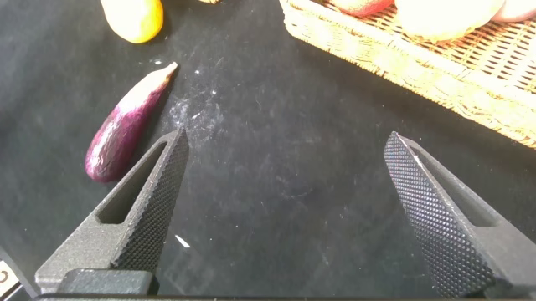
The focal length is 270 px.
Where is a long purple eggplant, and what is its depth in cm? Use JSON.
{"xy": [115, 138], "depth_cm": 32.2}
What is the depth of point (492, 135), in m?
0.24
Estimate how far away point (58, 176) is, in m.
0.39
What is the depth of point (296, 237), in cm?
27.4
